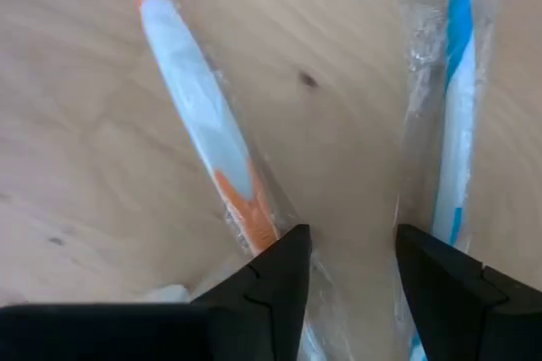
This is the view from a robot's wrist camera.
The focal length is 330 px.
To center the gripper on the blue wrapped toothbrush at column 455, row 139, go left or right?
right
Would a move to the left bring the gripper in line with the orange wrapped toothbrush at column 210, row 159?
Yes
